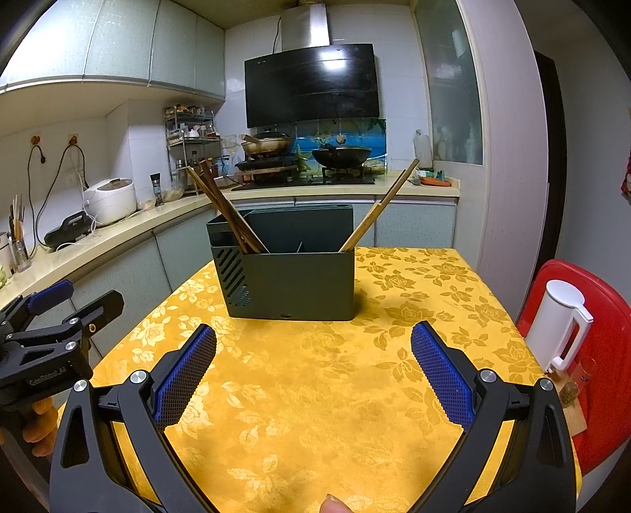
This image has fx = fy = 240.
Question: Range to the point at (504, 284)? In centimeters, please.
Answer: 75.4 cm.

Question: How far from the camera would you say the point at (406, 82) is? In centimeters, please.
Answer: 117.7 cm.

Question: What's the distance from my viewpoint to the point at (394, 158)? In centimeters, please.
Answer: 141.6 cm.

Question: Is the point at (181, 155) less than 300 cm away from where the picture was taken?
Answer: Yes.

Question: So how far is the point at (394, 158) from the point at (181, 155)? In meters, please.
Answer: 1.367 m.

